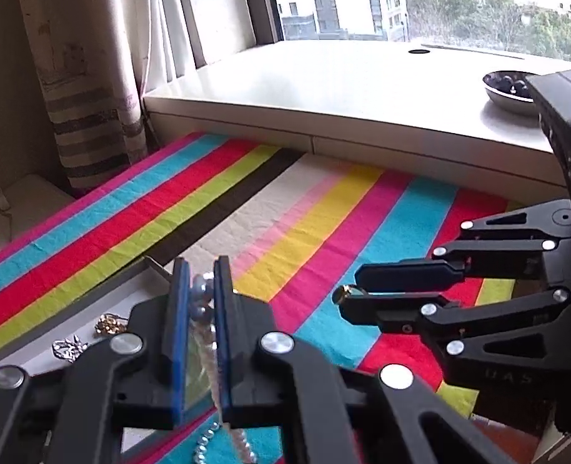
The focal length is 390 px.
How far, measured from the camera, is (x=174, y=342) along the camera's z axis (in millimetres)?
83

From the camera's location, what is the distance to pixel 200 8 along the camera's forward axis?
2.623ft

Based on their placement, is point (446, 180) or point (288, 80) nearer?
point (446, 180)

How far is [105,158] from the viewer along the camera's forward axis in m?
0.873

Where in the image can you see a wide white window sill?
[328, 89]

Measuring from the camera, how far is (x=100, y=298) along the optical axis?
0.355 meters

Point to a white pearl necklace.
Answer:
[203, 314]

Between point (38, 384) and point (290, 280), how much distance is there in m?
0.321

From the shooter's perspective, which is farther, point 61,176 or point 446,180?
point 61,176

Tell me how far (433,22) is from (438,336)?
816 mm

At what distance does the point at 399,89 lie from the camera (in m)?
0.550

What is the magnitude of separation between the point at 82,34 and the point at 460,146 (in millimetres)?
829

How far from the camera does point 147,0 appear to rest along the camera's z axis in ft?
2.111

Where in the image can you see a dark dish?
[506,89]

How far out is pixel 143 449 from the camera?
23.5 cm

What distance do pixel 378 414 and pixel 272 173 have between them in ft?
1.606

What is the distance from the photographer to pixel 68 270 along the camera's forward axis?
42.5cm

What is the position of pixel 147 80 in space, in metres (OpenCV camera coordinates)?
(-0.287, -0.320, 0.731)

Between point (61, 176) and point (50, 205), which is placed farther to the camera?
point (61, 176)

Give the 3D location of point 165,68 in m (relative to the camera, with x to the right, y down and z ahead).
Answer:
(-0.259, -0.364, 0.773)
